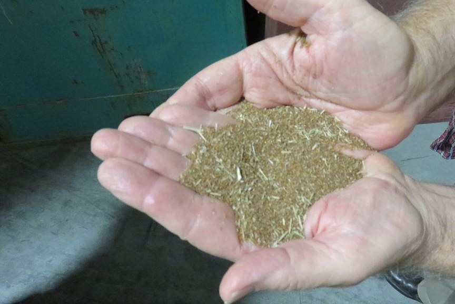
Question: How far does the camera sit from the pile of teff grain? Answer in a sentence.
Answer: The camera is 273 mm from the pile of teff grain.

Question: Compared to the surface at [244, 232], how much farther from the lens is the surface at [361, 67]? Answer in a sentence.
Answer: The surface at [361, 67] sits 38 mm further back.

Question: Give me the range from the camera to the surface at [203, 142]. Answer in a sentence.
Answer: I'd estimate 272 mm.

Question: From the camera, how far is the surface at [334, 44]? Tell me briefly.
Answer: 279 mm from the camera.

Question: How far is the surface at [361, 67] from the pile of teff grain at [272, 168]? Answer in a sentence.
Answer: I get 76 mm.

